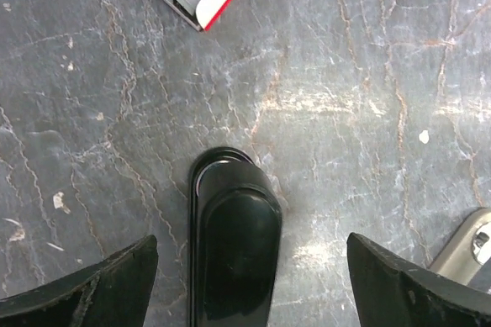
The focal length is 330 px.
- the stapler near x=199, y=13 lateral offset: 23 mm left
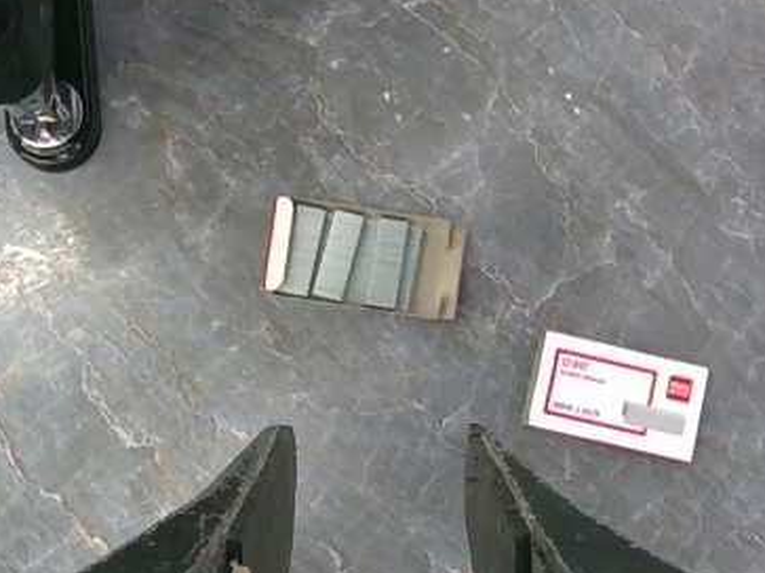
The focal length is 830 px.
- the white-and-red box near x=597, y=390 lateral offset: 86 mm right
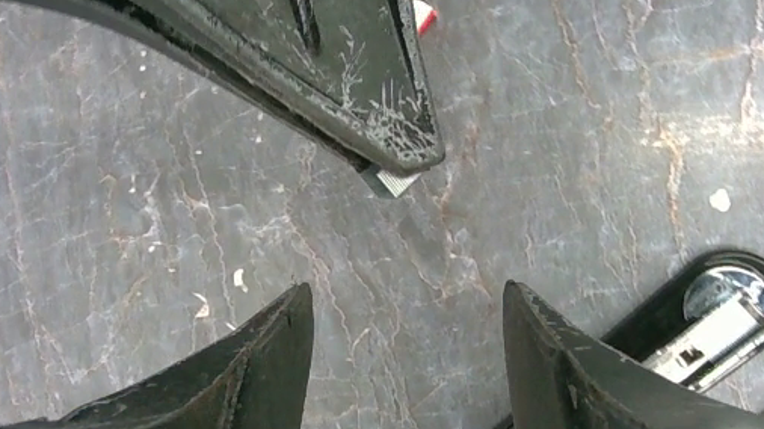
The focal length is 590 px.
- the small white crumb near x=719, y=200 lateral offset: 112 mm right
